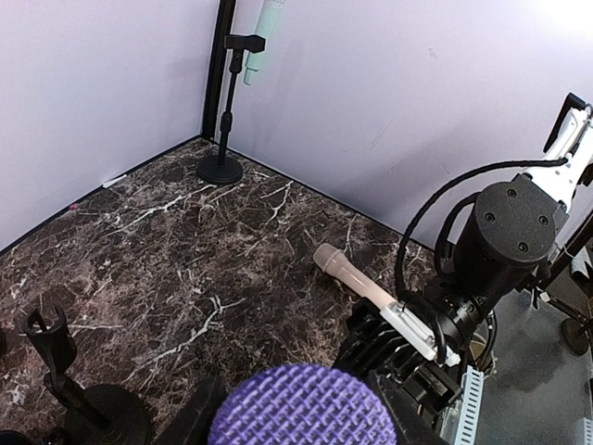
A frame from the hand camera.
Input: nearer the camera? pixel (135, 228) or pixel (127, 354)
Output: pixel (127, 354)
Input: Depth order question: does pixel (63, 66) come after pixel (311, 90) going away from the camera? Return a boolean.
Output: False
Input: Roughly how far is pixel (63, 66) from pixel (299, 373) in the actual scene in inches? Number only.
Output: 23.3
